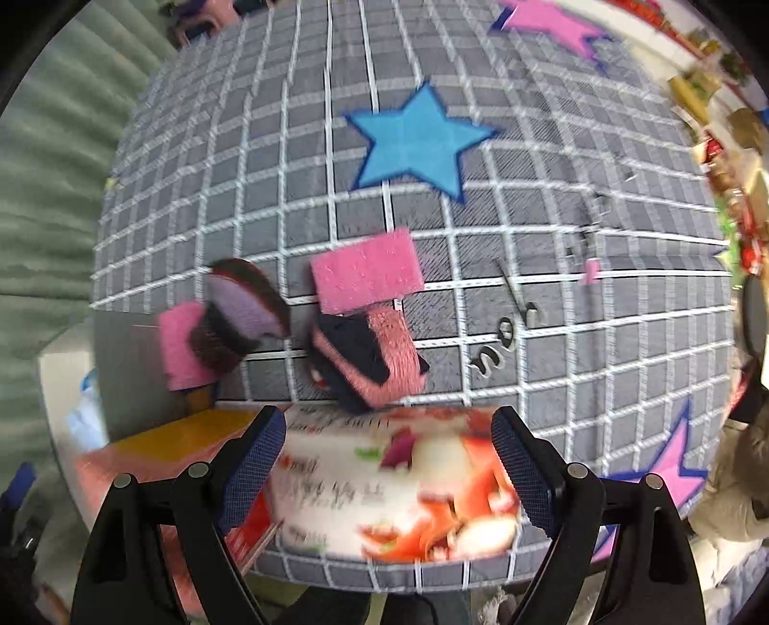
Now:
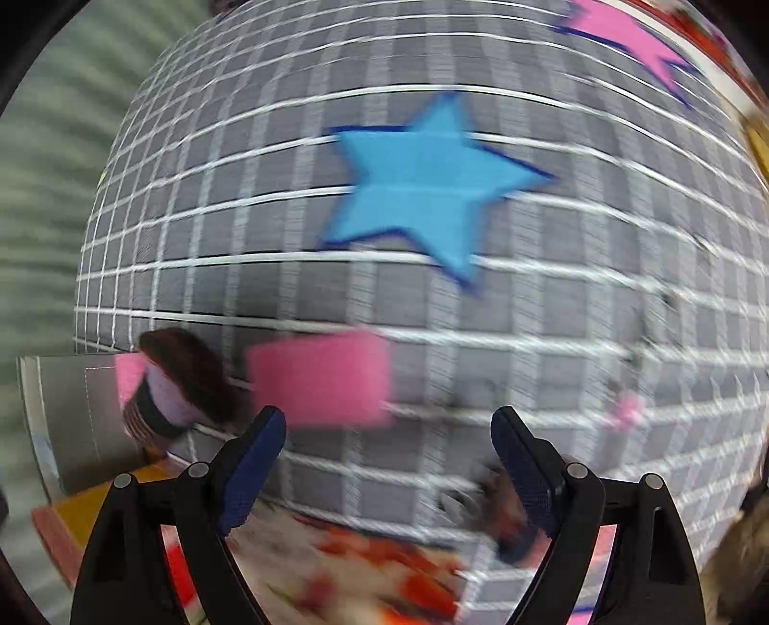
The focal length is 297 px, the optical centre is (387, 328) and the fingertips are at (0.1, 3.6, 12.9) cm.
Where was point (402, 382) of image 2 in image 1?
[432, 267]
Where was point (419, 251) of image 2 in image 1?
[424, 183]
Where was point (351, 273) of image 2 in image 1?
[376, 202]
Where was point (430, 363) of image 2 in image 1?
[449, 250]
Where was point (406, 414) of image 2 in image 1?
[439, 288]
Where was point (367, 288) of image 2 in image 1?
[391, 209]
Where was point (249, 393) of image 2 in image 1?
[308, 305]
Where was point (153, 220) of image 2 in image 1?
[187, 201]
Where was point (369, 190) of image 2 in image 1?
[380, 149]
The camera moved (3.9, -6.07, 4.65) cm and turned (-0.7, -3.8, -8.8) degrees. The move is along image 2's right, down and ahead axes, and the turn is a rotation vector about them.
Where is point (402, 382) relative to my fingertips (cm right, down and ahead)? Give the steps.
Match in image 1: (432, 267)
Lens distortion: small
With the camera's turn undone = (432, 267) rotated by (0.7, 3.8, 8.8) degrees = (462, 272)
Disparity in y = 272 − 382 = -110 px
Pixels from centre = 272 − 328 = -56 px
Depth = (focal length × move down − pixels from centre × move ahead) / disparity = (297 × (-6.07) − (-56) × 4.65) / (-110) = (-1802.79 − (-260.4)) / (-110) = -1542.39 / (-110) = 14.0 cm
Right of the camera = (x − centre x) × depth / focal length = (402 − 387) × 14.0 / 297 = 0.7 cm
Down from the camera = (y − centre y) × depth / focal length = (382 − 328) × 14.0 / 297 = 2.5 cm
From the fingertips = (right, down, depth) − fingertips = (0.7, 2.5, 14.0) − (0.1, 3.6, 12.9) = (0.6, -1.1, 1.1) cm
Would closing now pinch that exact spot? maybe
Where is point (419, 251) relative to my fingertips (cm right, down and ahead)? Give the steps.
Match in image 1: (424, 183)
Lens distortion: too large to triangulate
Depth by eye ≈ 13.6 cm
Right of the camera = (x − centre x) × depth / focal length = (419 − 387) × 13.6 / 297 = 1.5 cm
Down from the camera = (y − centre y) × depth / focal length = (251 − 328) × 13.6 / 297 = -3.5 cm
From the fingertips = (right, down, depth) − fingertips = (1.5, -3.5, 13.6) − (0.1, 3.6, 12.9) = (1.4, -7.1, 0.7) cm
Would closing now pinch that exact spot? no
